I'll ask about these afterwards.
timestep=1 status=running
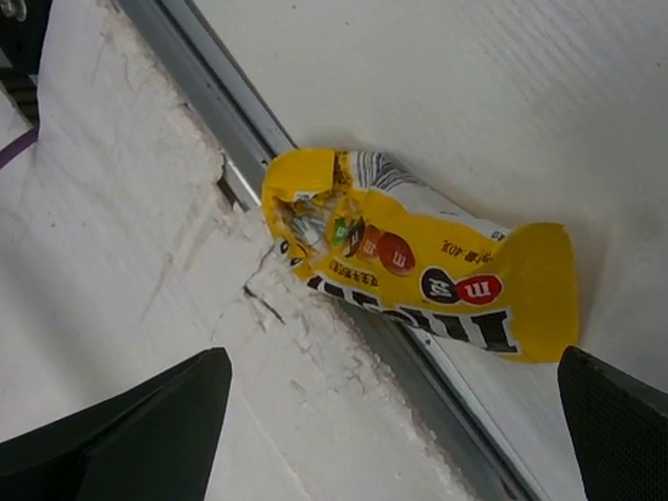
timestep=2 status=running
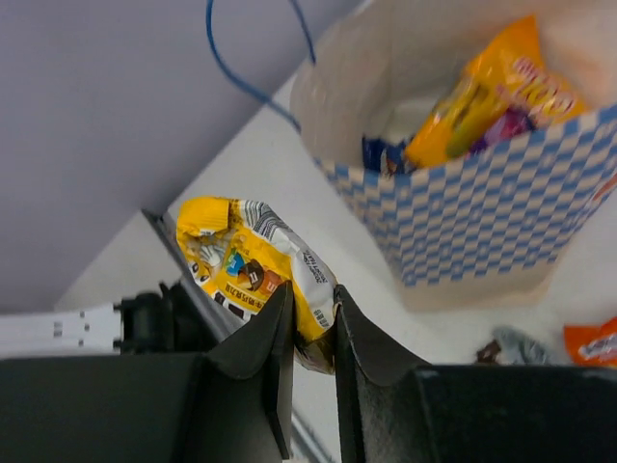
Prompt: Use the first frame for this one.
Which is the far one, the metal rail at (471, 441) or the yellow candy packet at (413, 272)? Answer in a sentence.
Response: The more distant is the metal rail.

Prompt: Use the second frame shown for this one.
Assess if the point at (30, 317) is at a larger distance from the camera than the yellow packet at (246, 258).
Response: Yep

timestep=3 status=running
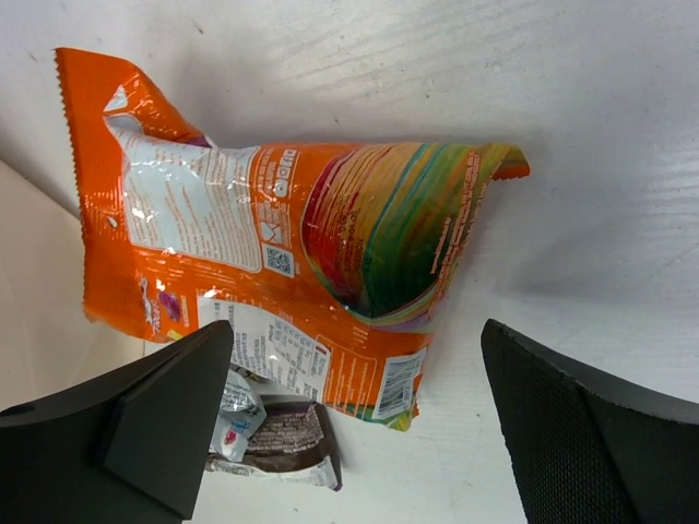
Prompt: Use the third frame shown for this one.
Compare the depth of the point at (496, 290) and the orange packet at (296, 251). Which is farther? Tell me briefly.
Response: The point at (496, 290), by depth.

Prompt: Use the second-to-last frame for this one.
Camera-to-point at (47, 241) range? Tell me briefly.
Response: 668mm.

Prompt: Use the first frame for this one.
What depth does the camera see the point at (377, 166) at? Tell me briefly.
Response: About 191mm from the camera.

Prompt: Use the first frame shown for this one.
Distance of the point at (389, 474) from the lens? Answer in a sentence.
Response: The camera is 225mm from the point at (389, 474).

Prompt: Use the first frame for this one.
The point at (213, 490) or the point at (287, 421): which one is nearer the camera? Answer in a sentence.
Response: That's the point at (287, 421).

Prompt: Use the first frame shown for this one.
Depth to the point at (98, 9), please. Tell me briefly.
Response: Close to 265mm.

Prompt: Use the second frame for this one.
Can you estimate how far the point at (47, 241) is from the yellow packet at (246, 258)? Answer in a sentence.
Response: The distance is about 681mm.

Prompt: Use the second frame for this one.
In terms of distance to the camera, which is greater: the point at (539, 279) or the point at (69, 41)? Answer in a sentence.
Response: My answer is the point at (69, 41).

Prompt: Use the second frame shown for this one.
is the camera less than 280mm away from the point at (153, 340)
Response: Nope

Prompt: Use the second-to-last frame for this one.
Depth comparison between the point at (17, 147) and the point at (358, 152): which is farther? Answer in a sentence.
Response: It would be the point at (17, 147).

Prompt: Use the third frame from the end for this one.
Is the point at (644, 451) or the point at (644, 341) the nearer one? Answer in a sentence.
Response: Pretty sure it's the point at (644, 451).

